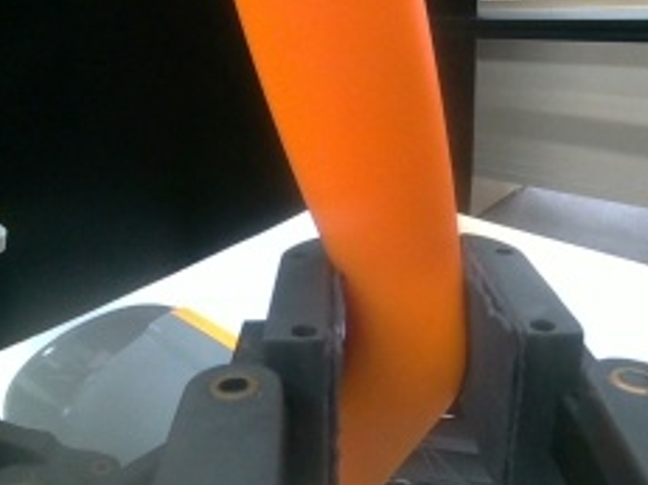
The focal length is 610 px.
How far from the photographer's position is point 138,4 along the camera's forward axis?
1.04 meters

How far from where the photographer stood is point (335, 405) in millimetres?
78

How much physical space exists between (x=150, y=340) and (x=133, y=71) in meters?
0.75

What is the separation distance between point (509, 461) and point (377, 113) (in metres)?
0.05

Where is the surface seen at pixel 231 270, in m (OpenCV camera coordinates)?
(-0.079, 0.024, 0.529)

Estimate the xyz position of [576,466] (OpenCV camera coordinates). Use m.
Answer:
(0.030, 0.026, 0.070)

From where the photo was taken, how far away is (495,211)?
2034 mm

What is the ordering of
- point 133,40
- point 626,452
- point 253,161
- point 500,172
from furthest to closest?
point 500,172
point 253,161
point 133,40
point 626,452

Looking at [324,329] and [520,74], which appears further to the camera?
[520,74]

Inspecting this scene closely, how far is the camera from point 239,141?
1.22 m

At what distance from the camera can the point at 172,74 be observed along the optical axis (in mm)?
1105

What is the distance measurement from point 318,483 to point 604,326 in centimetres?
35.7

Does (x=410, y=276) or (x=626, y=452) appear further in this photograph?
(x=410, y=276)

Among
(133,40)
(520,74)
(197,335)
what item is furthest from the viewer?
(520,74)

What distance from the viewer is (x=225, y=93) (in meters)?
1.19

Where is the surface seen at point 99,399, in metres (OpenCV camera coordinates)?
(-0.141, 0.099, 0.385)

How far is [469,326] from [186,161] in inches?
43.56

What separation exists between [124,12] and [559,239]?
1355 millimetres

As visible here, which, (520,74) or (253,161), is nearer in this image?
(253,161)

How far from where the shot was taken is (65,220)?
1015 mm

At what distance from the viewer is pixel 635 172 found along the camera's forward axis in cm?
141.6

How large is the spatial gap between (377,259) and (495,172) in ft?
5.58

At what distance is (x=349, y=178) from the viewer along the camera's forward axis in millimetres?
83
